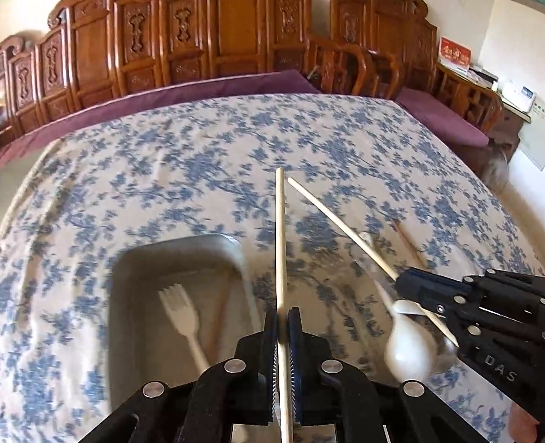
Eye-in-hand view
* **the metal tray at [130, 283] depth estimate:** 22.4 centimetres.
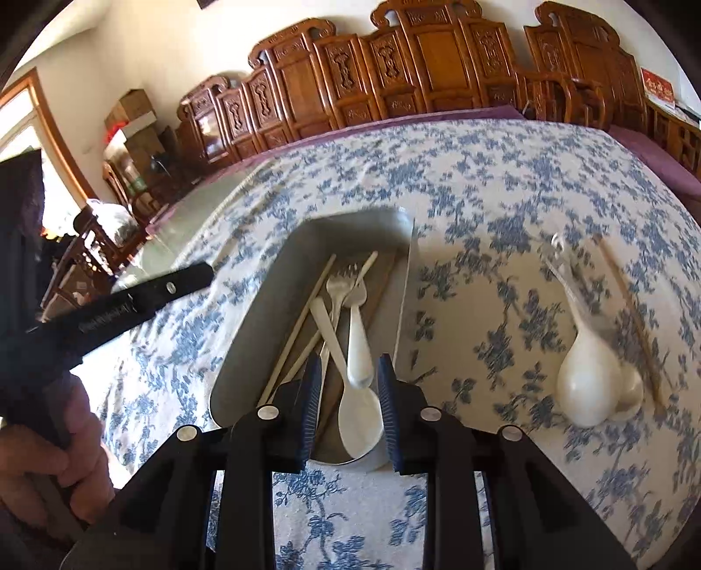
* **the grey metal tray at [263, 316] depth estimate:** 21.6 centimetres.
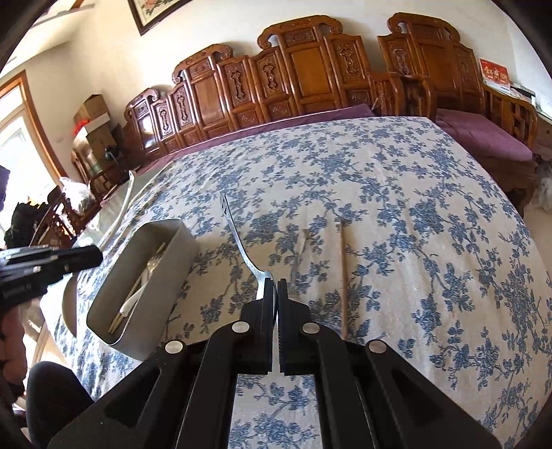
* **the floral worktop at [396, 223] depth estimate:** 23.7 centimetres.
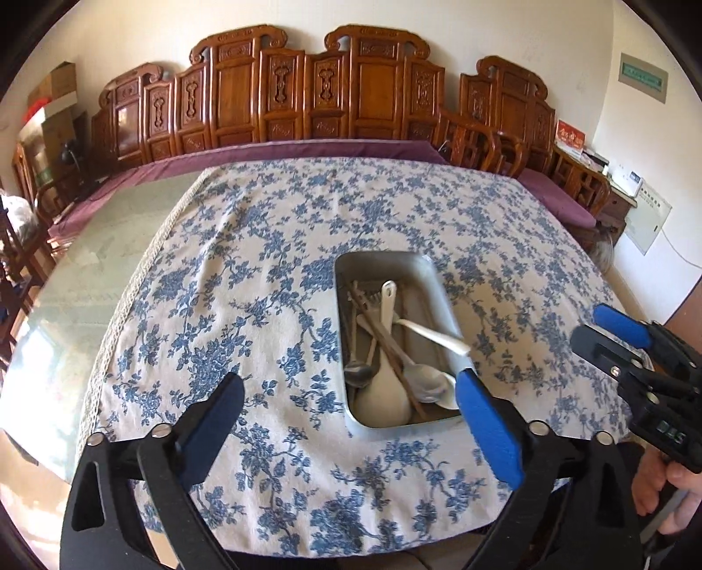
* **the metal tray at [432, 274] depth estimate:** 31.6 centimetres.
